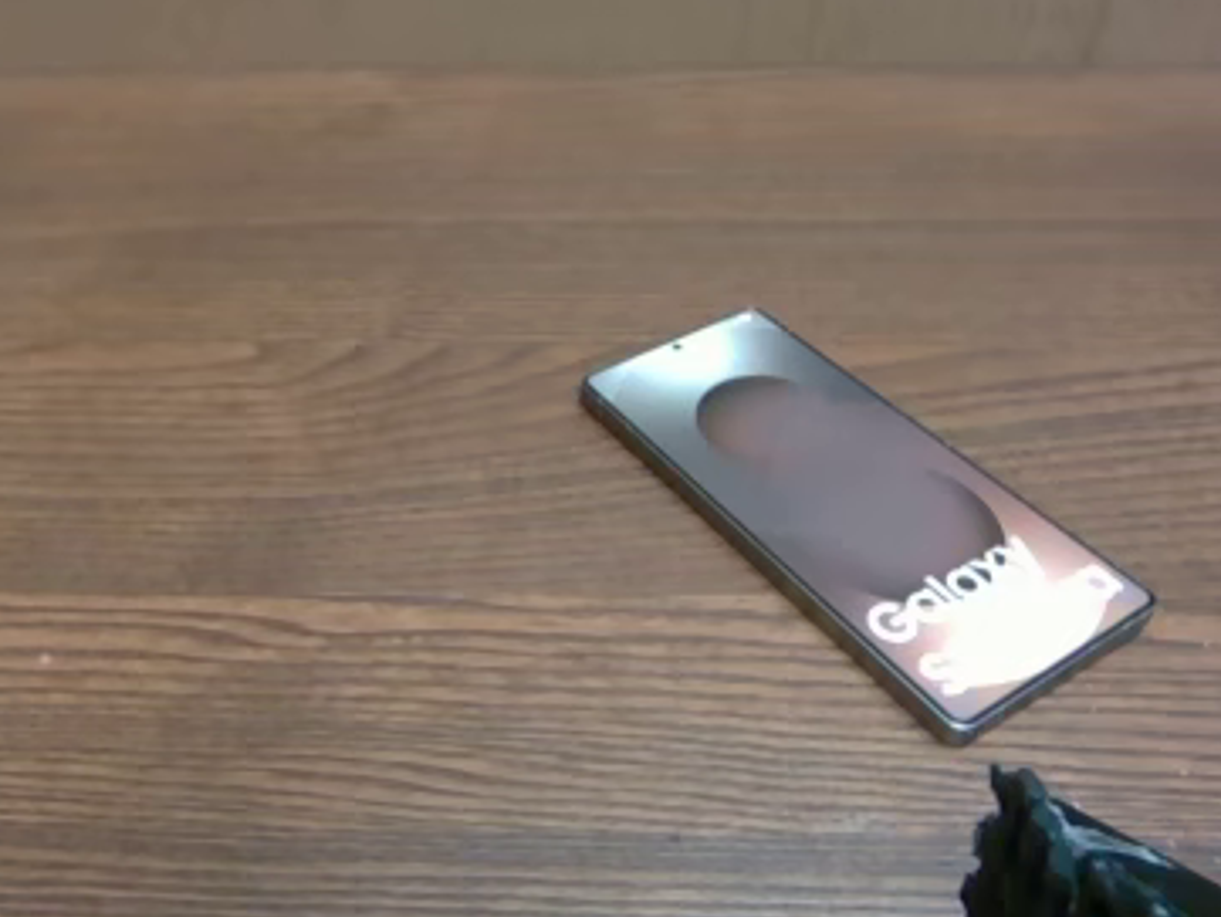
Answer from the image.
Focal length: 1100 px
how long is the thing, the phone located at (948,583)
A rough figure will do. Answer in a sentence. Answer: Along its longest axis, the phone located at (948,583) measures 16 centimeters.
